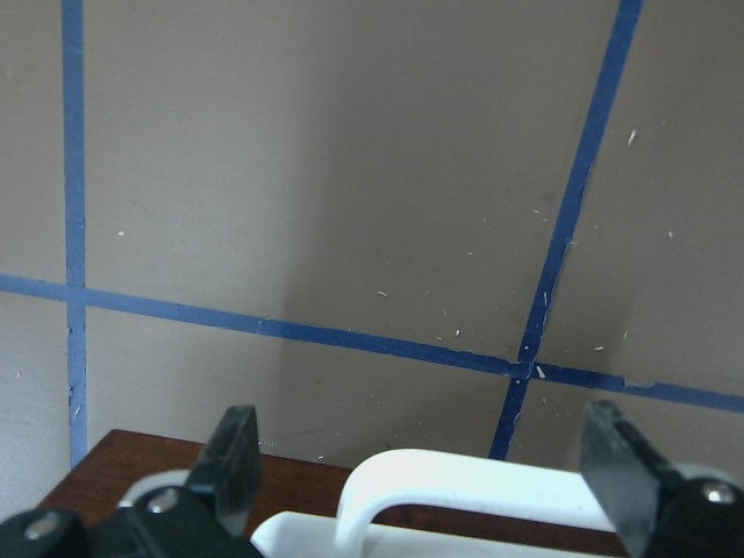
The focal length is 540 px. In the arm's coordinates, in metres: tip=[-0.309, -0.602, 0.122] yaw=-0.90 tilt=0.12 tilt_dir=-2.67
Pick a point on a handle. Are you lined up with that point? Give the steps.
Handle: pixel (466, 483)
Where the gripper would land: (414, 279)
Gap right in the image ≈ 0.018 m
Gap up in the image ≈ -0.046 m
Image right, in the arm's axes = (cos(yaw), sin(yaw)) = (cos(-0.90), sin(-0.90)) = (0.622, -0.783)
Image up, in the arm's axes = (-sin(yaw), cos(yaw)) = (0.783, 0.622)
Move = gap right * image right + gap up * image up = 0.018 * (0.622, -0.783) + (-0.046) * (0.783, 0.622) = (-0.025, -0.043) m
New position = tip + move = (-0.309, -0.602) + (-0.025, -0.043) = (-0.334, -0.645) m
Distance to move = sqrt((-0.025)^2 + (-0.043)^2) = 0.050 m
Lined up (within 0.02 m)? 0.050 >= 0.02, so no
